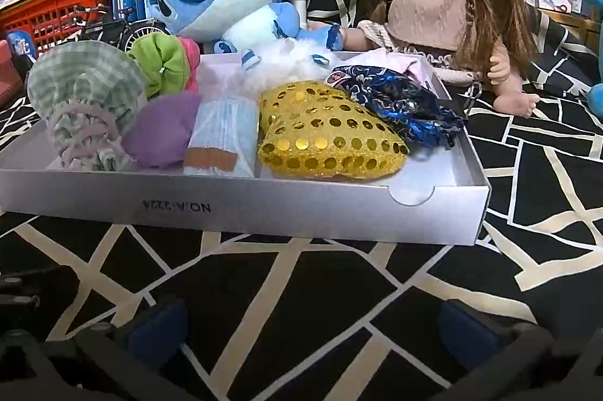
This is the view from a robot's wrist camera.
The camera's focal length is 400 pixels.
[request] Which direction, right or left, is a sideways-moving arm going if it passes over the gold sequin heart before the purple pouch seen at (161, 134)? Answer in JSON.
[reply] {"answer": "left"}
[request] If the image were flipped only top to bottom, which side of the green checked pouch seen at (81, 93) would the pale blue packet seen at (220, 134) be on, left or right? Answer in JSON.
[reply] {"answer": "right"}
[request] If the image were rotated 180 degrees, which side of the dark blue pouch seen at (402, 103) would the pale blue packet seen at (220, 134) be on, left or right? Answer in JSON.
[reply] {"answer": "right"}
[request] Would shoving the dark blue pouch seen at (402, 103) leftward bring it closer to the middle of the picture? Answer in JSON.
[reply] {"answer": "yes"}
[request] Which way should the camera pan to bring the purple pouch seen at (161, 134) to the centre of the view, left or right? Answer in JSON.
[reply] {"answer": "left"}
